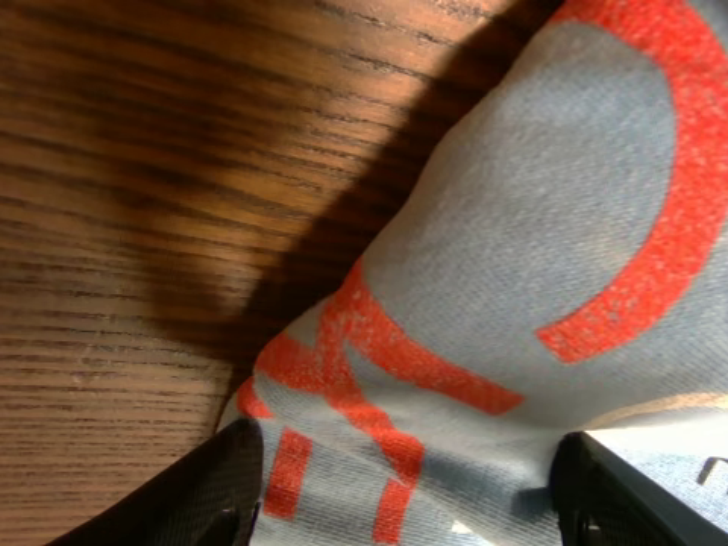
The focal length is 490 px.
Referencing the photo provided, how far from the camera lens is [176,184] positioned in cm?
8.4

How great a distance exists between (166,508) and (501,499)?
6.4 cm

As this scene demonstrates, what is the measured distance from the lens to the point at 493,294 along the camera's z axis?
7.9cm

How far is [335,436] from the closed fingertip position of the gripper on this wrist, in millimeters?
14

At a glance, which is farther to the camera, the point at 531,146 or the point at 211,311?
the point at 211,311

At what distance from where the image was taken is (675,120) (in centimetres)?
7.2

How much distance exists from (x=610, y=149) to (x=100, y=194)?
0.081m

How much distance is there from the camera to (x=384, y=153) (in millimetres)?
85

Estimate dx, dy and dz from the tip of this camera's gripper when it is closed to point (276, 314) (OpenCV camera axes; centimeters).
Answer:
(-2.5, -2.6, 0.4)

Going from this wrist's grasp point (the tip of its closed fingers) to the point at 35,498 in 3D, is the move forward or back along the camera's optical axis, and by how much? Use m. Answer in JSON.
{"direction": "forward", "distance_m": 0.019}

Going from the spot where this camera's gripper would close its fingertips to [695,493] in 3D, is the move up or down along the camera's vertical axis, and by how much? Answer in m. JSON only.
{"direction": "down", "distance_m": 0.019}

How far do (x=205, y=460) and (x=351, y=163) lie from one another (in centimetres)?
5.3

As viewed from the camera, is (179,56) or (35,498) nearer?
(179,56)

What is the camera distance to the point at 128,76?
0.075 metres

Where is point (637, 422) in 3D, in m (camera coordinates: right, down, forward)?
(0.054, 0.030, 0.093)

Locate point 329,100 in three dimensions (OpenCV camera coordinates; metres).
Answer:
(-0.005, -0.028, 0.080)

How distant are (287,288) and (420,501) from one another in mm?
52

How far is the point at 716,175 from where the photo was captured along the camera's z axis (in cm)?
7.4

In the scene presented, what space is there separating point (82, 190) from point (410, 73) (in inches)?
2.18

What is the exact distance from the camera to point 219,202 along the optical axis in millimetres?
86

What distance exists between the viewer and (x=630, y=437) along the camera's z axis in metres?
0.097

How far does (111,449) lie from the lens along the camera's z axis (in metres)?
0.110

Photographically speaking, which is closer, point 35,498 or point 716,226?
point 716,226

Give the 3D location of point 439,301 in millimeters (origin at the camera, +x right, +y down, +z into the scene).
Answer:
(12, 5, 80)

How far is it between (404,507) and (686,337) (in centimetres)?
6.5
